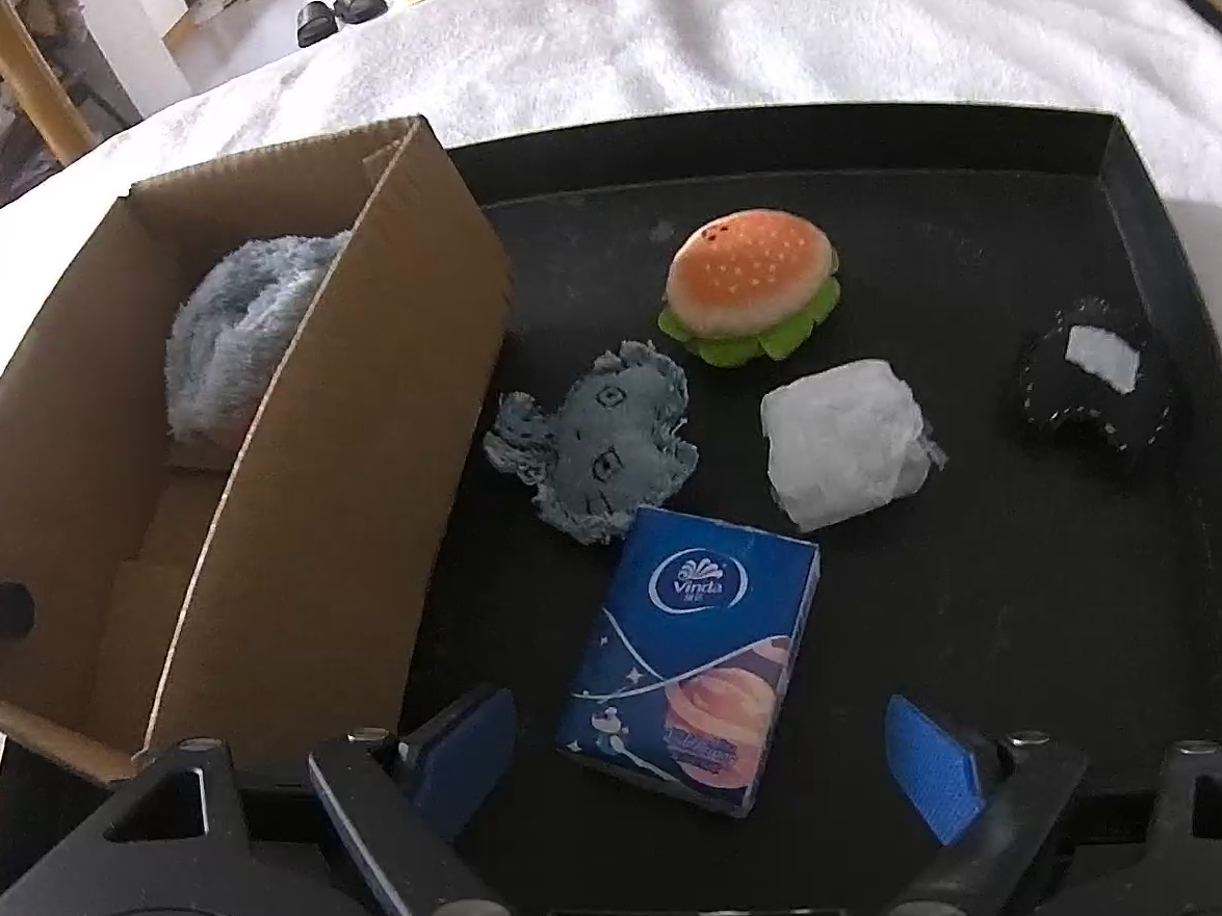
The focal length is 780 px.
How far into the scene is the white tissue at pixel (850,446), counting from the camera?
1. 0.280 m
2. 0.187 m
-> 2. 0.187 m
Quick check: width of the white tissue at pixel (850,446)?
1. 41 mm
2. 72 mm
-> 1. 41 mm
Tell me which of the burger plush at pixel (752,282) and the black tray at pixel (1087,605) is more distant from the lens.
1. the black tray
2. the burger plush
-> 2. the burger plush
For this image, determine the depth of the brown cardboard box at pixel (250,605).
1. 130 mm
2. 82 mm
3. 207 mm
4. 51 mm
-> 1. 130 mm
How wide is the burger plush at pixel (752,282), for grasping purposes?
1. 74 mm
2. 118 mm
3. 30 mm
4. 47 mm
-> 4. 47 mm
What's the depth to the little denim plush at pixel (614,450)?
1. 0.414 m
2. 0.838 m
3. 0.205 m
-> 3. 0.205 m
